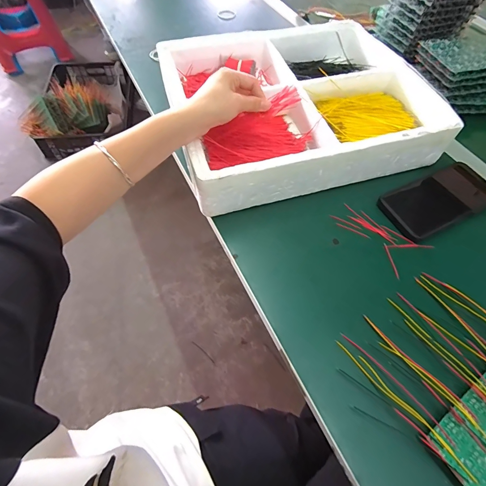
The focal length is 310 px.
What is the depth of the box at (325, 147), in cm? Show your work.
Opposite edges: (189, 176), (456, 113)
True size ≈ 43.2 cm
Size in pixels = sqrt((456 - 189)^2 + (176 - 113)^2) = 274 px
Distance = focal length * true size / size in pixels = 310 * 43.2 / 274 = 48.9 cm
